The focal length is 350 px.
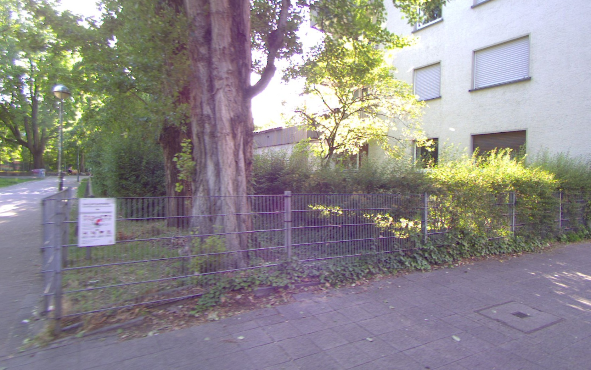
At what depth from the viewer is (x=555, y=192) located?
314 inches

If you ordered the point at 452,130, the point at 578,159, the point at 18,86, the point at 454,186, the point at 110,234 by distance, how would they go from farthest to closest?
1. the point at 18,86
2. the point at 452,130
3. the point at 578,159
4. the point at 110,234
5. the point at 454,186

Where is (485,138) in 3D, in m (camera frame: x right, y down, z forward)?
(6.31, -1.50, 11.89)

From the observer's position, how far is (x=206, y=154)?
4735 millimetres

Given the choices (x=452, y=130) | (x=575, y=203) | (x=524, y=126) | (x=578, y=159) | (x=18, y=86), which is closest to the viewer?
(x=575, y=203)

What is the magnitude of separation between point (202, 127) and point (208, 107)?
0.27 m

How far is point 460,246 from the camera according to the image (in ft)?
19.7

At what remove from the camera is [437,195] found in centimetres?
562

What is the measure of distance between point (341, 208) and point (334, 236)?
987 millimetres

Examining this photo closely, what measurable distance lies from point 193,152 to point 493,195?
17.9 feet

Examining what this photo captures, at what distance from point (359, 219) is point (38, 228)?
4.49 meters

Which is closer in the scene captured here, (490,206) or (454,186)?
(454,186)

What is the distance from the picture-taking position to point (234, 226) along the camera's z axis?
466cm

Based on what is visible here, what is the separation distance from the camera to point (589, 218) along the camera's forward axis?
8.60 meters

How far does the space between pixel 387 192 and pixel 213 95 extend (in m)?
2.90

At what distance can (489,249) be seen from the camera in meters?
6.47

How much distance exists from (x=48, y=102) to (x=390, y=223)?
1632 inches

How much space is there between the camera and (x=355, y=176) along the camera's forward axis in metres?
5.91

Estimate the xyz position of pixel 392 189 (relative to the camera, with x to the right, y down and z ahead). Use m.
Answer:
(1.48, 0.06, 5.45)

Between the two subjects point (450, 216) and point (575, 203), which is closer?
point (450, 216)

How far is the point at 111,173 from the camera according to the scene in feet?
32.9

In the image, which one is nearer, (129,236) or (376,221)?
(376,221)

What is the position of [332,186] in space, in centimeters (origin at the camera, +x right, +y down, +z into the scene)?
(63, 2, 609)
